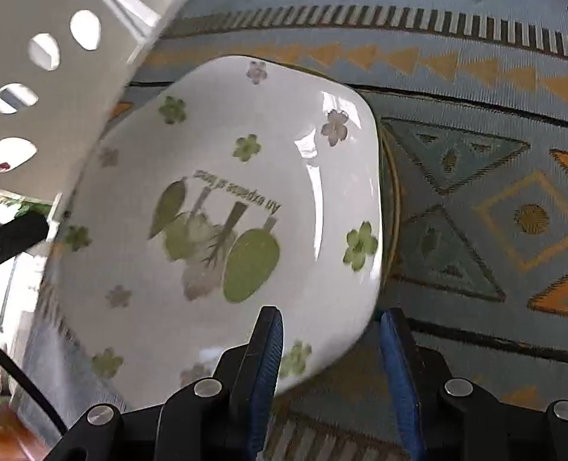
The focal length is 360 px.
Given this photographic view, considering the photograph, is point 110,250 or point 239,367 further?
point 110,250

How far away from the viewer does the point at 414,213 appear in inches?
6.78

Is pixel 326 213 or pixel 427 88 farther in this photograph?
pixel 427 88

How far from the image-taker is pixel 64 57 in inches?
13.24

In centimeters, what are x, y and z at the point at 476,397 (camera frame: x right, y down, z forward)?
(4.2, 3.8, 6.7)

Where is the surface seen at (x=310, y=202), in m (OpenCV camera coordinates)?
(0.012, -0.013, 0.167)

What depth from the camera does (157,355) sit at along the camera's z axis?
0.520 ft

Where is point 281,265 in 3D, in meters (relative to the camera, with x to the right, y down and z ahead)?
(-0.001, 0.016, 0.167)

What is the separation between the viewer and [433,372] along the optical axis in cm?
8.1

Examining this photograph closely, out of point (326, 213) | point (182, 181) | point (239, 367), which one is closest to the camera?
point (239, 367)

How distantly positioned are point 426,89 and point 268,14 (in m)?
0.156

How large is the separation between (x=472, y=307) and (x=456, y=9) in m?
0.208

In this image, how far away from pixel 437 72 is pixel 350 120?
0.092m

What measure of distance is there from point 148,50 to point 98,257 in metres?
0.232

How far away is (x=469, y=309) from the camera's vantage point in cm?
14.8

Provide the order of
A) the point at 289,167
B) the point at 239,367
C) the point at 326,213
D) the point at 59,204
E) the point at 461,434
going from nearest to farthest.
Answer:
1. the point at 461,434
2. the point at 239,367
3. the point at 326,213
4. the point at 289,167
5. the point at 59,204

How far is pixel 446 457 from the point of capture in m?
0.060

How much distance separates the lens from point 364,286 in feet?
0.396

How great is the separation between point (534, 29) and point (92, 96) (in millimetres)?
449

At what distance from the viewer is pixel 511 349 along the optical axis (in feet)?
0.443

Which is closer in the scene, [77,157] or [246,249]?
[246,249]

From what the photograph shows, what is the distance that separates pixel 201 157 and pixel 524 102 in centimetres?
19.1

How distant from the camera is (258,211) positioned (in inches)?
7.18
